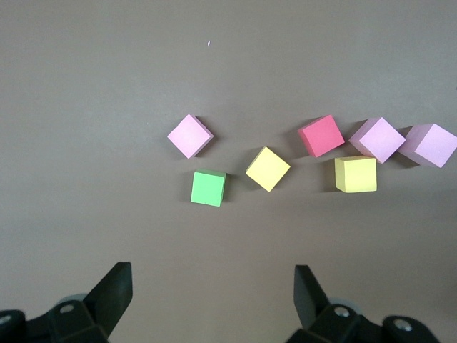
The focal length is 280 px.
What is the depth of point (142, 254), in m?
0.633
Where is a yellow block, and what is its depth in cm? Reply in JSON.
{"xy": [267, 169], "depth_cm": 53.0}
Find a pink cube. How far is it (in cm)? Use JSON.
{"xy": [376, 139], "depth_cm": 51.2}
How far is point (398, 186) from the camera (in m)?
0.580
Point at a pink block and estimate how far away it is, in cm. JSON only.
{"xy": [189, 136], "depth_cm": 53.0}
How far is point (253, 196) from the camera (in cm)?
60.0
